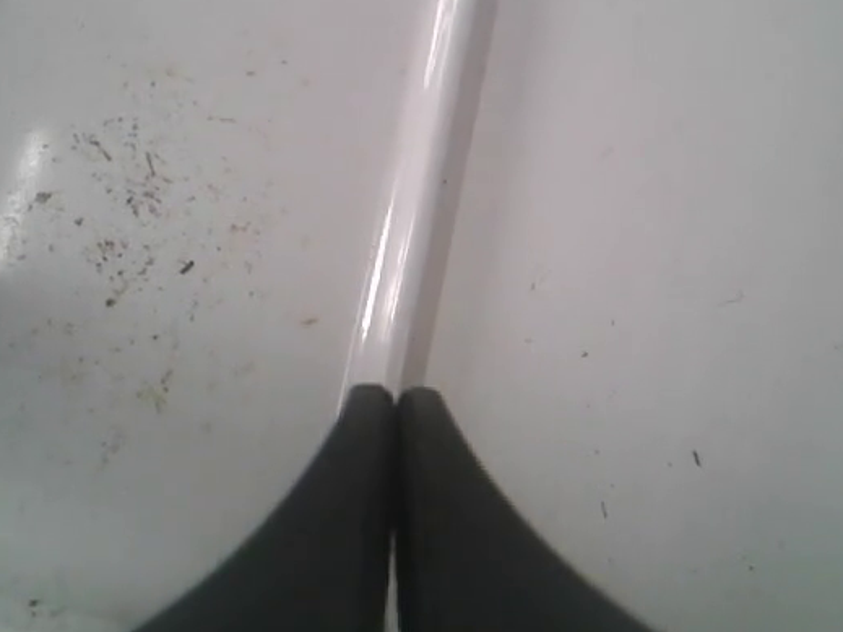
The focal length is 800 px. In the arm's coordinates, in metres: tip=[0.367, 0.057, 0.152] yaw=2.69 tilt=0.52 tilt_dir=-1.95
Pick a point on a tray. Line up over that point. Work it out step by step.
Tray: pixel (164, 103)
Spot straight below the gripper: (404, 408)
Offset right in the image: about -0.085 m
Offset up in the image: about 0.104 m
Image right, in the arm's axes = (cos(yaw), sin(yaw)) = (cos(2.69), sin(2.69)) = (-0.900, 0.436)
Image up, in the arm's axes = (-sin(yaw), cos(yaw)) = (-0.436, -0.900)
Move = offset right * image right + offset up * image up = -0.085 * (-0.900, 0.436) + 0.104 * (-0.436, -0.900) = (0.031, -0.131) m
Goal = tip + move = (0.367, 0.057) + (0.031, -0.131) = (0.398, -0.074) m
Length of the move = sqrt(0.031^2 + (-0.131)^2) = 0.135 m
Already lined up (within 0.02 m)? 0.135 >= 0.02, so no
